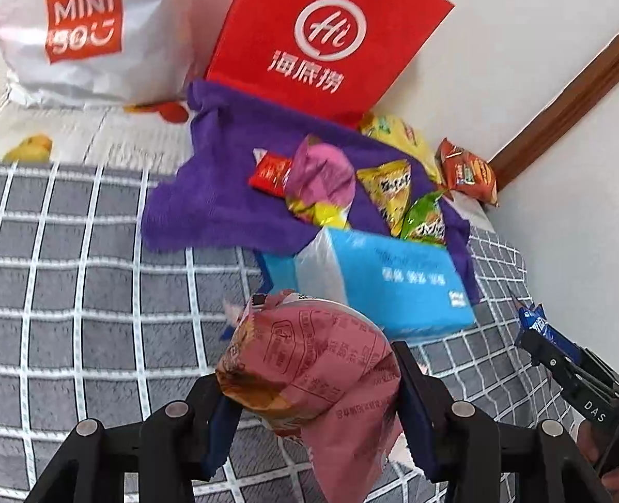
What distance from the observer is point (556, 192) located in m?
0.57

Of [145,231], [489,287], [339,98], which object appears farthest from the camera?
[489,287]

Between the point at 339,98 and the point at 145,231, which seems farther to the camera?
the point at 339,98

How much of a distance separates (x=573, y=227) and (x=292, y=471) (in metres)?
0.73

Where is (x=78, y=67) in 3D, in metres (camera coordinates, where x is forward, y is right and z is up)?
(0.222, -0.239, 0.194)

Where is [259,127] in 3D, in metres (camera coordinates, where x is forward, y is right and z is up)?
(0.374, -0.063, 0.155)

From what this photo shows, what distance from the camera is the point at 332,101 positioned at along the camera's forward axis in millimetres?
391

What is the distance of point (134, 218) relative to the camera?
221 mm

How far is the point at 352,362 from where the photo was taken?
0.09 meters

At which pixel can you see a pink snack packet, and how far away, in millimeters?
[313, 373], 83 millimeters

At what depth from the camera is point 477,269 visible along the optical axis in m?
0.44

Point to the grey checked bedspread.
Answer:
[41, 300]

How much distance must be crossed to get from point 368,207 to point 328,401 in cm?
32.3

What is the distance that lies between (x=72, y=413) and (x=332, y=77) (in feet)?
1.40

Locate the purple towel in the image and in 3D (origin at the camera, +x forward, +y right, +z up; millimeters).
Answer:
[216,187], at (241, -73, 50)

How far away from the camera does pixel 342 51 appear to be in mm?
333

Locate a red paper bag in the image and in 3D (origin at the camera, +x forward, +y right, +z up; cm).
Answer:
(325, 21), at (29.8, 1.6, 26.6)

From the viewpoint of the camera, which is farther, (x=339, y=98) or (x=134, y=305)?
(x=339, y=98)

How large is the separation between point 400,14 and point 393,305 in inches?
13.13

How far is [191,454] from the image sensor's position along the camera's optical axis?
5.9cm

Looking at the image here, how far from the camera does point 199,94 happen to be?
311 mm

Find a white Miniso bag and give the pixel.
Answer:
[92,15]
